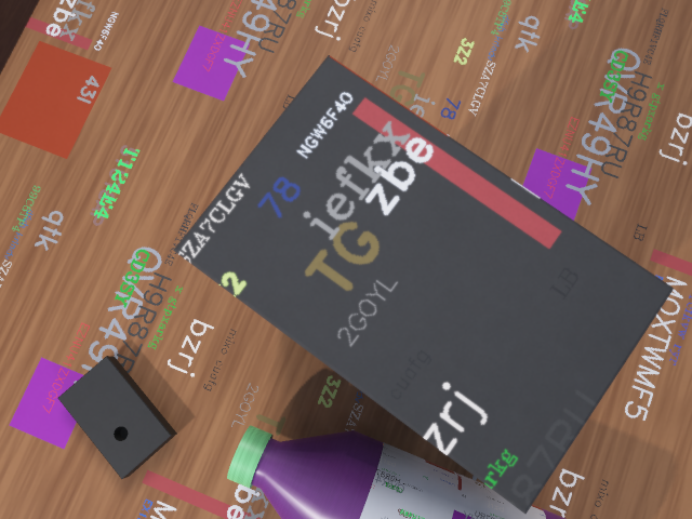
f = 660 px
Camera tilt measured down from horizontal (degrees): 79
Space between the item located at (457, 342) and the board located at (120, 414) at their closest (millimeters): 87
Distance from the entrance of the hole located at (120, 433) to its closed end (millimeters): 11
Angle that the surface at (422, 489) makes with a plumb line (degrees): 50
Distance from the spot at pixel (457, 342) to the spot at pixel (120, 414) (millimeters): 278
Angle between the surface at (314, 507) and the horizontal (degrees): 32
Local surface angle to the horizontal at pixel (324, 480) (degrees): 34
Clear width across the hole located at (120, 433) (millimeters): 8
